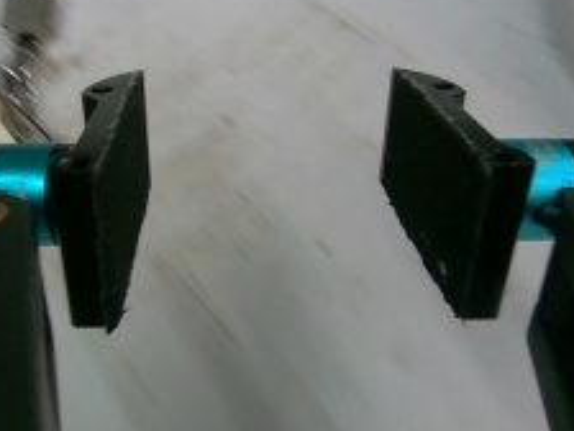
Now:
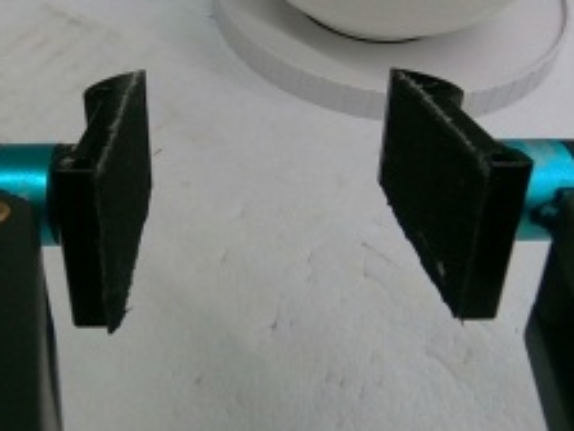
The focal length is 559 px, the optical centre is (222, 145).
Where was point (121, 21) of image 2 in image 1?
[412, 32]
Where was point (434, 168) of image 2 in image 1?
on the gripper
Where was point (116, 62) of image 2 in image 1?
hidden
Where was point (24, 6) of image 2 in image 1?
out of view
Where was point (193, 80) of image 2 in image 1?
hidden
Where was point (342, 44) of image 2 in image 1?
out of view
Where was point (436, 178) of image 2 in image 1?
on the gripper
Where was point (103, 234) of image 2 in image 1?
on the gripper
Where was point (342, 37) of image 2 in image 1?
out of view
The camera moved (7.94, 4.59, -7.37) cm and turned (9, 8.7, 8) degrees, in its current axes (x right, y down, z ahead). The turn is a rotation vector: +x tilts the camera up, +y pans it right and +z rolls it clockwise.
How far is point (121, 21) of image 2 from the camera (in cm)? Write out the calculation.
In image 1: (412, 32)
Lens distortion: small
Without the rotation = (412, 32) rotated by (-9, -8.7, -8) degrees = (308, 106)
Disparity in x = 308 − 121 = 187 px
Pixels from centre = 308 − 222 = 86 px
Depth = (focal length × move right − pixels from centre × move ahead) / disparity = (559 × 7.94 − 86 × (-7.37)) / 187 = (4438.46 − (-633.82)) / 187 = 5072.28 / 187 = 27.1 cm
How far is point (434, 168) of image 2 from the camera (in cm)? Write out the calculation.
In image 1: it moves with the camera, so can't triangulate
Estimated depth ≈ 9.1 cm
